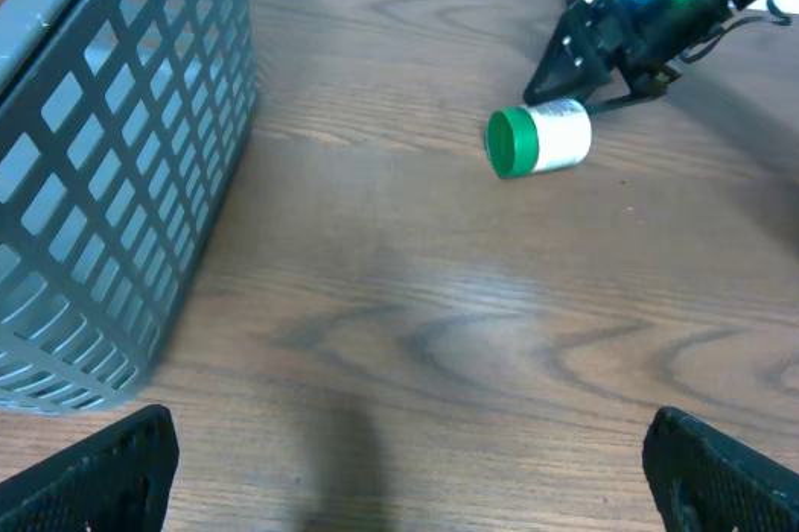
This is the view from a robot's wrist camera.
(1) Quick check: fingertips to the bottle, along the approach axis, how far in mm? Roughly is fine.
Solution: ~387 millimetres
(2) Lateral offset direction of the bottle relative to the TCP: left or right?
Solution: right
